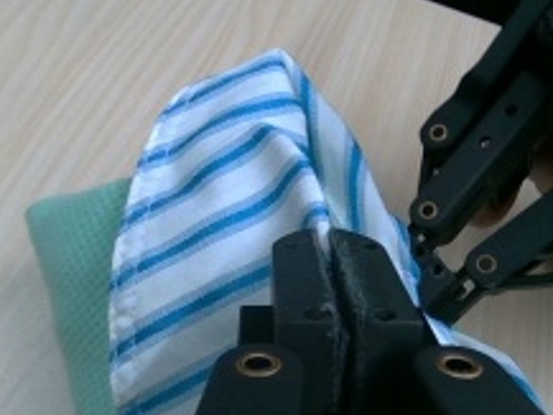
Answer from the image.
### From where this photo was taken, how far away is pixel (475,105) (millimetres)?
151 millimetres

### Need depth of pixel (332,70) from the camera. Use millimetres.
309 millimetres

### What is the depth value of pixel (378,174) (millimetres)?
267 millimetres

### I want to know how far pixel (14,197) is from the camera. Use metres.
0.226 metres

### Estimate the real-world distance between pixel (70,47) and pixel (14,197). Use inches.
3.9 inches

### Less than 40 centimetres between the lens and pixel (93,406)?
Yes

